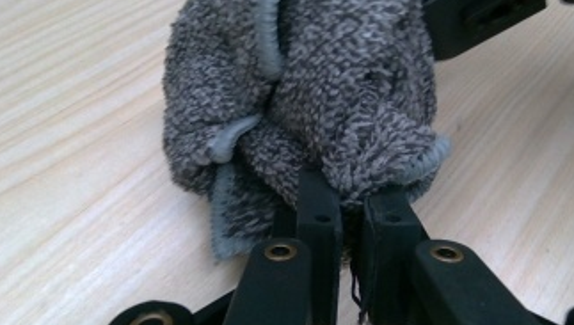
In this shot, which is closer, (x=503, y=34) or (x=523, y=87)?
(x=523, y=87)

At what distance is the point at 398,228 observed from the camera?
74mm

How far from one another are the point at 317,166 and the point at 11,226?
11.3 centimetres

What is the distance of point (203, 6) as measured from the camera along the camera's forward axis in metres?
0.11

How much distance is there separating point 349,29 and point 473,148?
95 millimetres

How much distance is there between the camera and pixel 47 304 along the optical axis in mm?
123

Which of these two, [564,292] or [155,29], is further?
[155,29]

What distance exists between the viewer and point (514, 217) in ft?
0.47

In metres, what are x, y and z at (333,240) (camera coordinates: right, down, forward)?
(0.009, 0.015, 0.075)

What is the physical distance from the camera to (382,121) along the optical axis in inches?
3.33

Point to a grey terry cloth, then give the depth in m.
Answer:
[306,95], 0.091 m

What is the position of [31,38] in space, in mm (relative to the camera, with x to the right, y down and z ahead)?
(-119, -58, 187)

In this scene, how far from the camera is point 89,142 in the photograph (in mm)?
157

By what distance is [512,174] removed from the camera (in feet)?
0.51

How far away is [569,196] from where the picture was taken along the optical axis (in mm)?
149

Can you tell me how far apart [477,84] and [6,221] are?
202mm

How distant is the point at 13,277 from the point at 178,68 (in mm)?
87

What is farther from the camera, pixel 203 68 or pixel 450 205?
pixel 450 205
